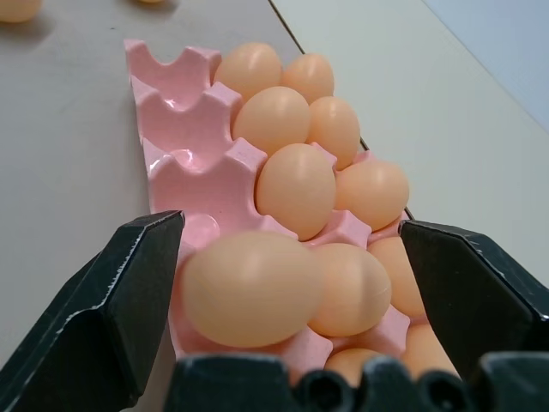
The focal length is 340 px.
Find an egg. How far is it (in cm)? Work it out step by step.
Location: (296, 182)
Opposite edges: (265, 164), (331, 209)
Apparent span = √((331 − 265)² + (209 − 164)²) = 80 px
Real span ≈ 3.7 cm
Depth = focal length × real span / apparent span = 340 × 3.7 / 80 = 15.7 cm
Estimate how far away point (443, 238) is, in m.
0.080
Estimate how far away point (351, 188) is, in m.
0.175
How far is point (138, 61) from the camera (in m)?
0.187
